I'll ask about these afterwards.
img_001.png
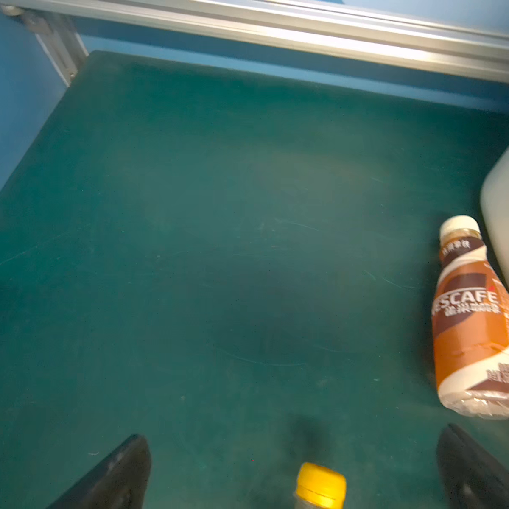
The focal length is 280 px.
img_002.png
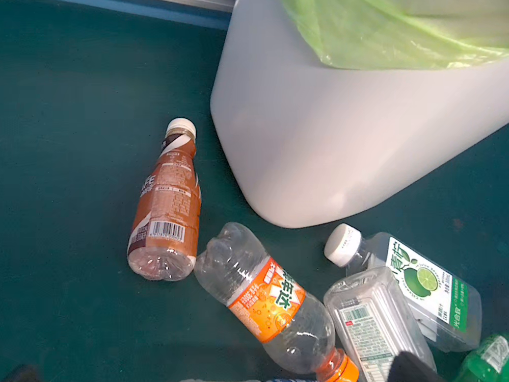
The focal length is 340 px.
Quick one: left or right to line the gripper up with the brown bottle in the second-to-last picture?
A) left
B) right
B) right
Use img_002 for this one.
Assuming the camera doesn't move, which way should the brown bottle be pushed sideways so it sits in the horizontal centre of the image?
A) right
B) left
A) right
